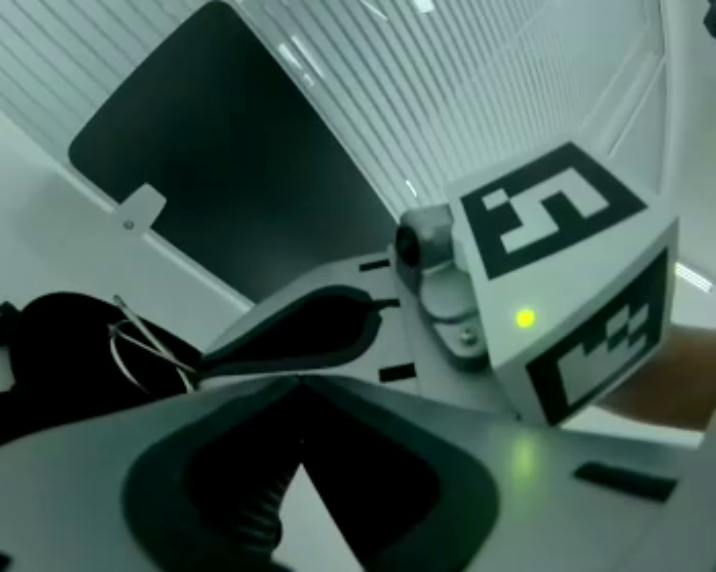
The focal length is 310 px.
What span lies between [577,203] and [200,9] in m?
0.319

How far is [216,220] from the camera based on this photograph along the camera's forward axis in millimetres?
320

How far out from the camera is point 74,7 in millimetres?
142

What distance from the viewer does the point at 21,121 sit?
171 mm

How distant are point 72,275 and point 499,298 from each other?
0.258 metres

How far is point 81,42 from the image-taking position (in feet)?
0.545

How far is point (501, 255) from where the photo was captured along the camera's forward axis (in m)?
0.092

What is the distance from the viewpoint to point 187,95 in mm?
228

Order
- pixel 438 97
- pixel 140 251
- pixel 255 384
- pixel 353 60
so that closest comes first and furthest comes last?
pixel 255 384 → pixel 140 251 → pixel 353 60 → pixel 438 97

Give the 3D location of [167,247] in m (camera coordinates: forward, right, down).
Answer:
(0.311, -0.218, -0.039)

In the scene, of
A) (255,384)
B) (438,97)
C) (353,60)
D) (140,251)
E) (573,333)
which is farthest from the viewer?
(438,97)

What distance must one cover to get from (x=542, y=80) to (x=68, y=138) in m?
0.802

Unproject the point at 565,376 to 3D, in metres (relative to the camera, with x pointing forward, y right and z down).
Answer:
(0.081, 0.057, 0.026)

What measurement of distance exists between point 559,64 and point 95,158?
2.748ft

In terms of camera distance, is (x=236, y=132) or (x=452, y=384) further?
(x=236, y=132)

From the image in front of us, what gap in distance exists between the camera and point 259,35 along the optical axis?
0.862ft

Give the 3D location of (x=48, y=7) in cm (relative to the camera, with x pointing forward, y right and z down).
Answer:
(12.6, -28.7, -25.9)

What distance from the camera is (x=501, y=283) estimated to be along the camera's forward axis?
0.282 feet

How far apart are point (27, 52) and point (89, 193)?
0.168m

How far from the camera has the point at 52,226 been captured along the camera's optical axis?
170 millimetres

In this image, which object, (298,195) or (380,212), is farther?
(380,212)

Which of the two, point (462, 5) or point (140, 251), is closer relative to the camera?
point (140, 251)

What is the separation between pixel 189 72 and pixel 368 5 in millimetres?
251
